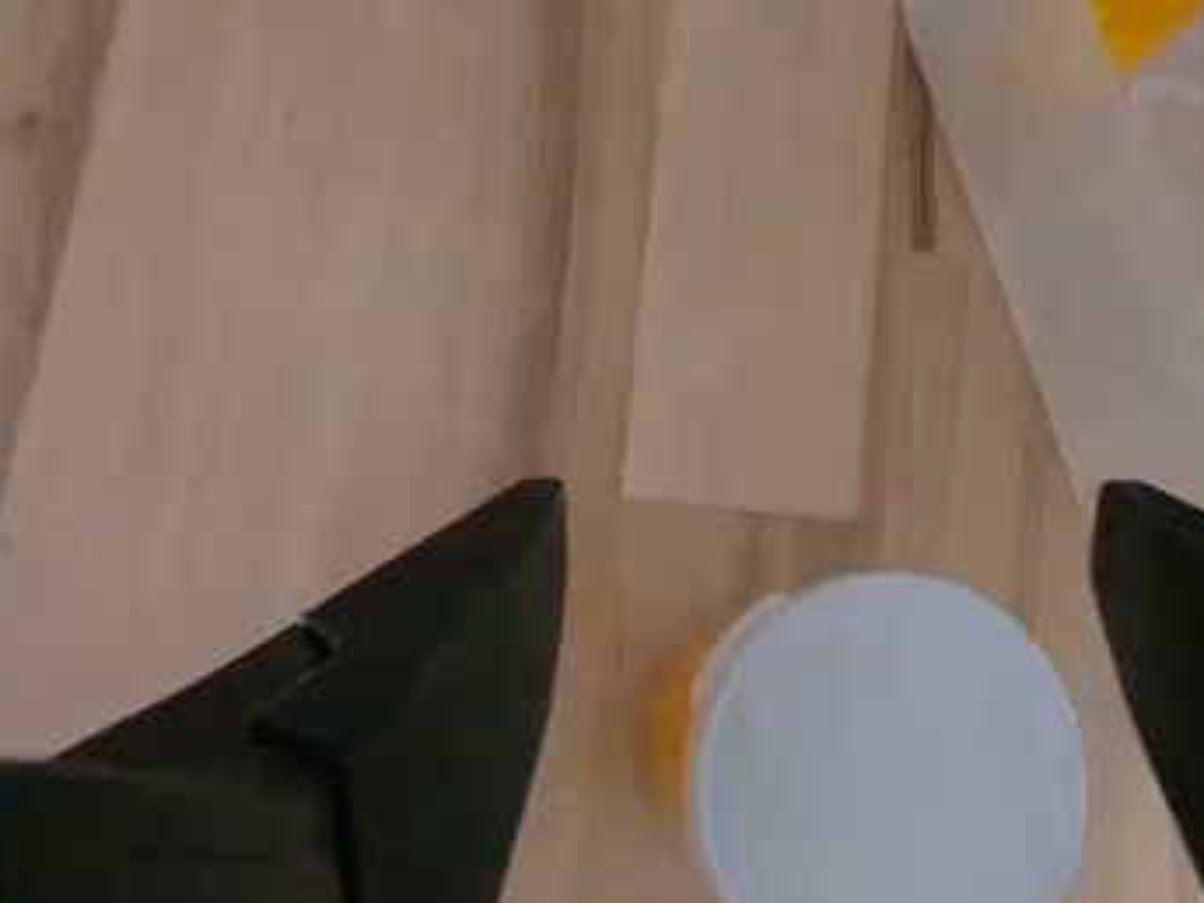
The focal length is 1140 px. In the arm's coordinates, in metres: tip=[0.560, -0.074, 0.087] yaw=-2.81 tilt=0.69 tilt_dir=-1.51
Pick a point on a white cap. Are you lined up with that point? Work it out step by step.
White cap: pixel (883, 757)
Where the gripper would land, going straight down: (693, 589)
Gap right in the picture ~ 0.009 m
Gap up in the picture ~ -0.022 m
Picture right, in the arm's axes = (cos(yaw), sin(yaw)) = (cos(-2.81), sin(-2.81)) = (-0.946, -0.326)
Picture up, in the arm's axes = (-sin(yaw), cos(yaw)) = (0.326, -0.946)
Move = gap right * picture right + gap up * picture up = 0.009 * (-0.946, -0.326) + (-0.022) * (0.326, -0.946) = (-0.016, 0.018) m
Target = tip + move = (0.560, -0.074) + (-0.016, 0.018) = (0.544, -0.056) m
Distance to move = sqrt((-0.016)**2 + 0.018**2) = 0.024 m
Lined up (within 0.02 m)? 0.024 >= 0.02, so no
